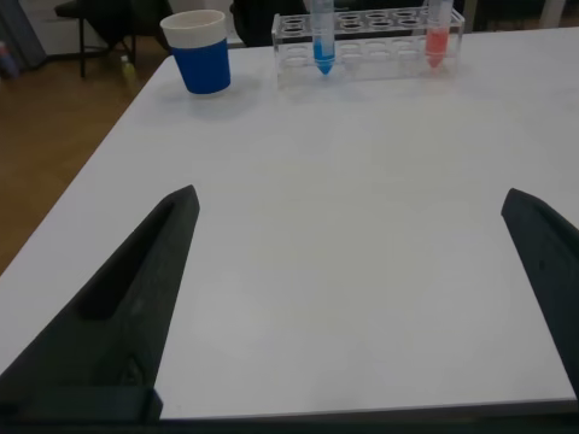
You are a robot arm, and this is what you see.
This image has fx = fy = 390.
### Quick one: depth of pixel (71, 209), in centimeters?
Close to 37.2 centimeters.

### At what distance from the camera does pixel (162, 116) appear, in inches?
Estimated at 19.3 inches.

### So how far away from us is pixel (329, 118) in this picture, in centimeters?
The camera is 44.7 centimeters from pixel (329, 118).

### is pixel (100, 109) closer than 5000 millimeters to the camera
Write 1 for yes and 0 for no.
1

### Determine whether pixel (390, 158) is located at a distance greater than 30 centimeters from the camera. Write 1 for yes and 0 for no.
1

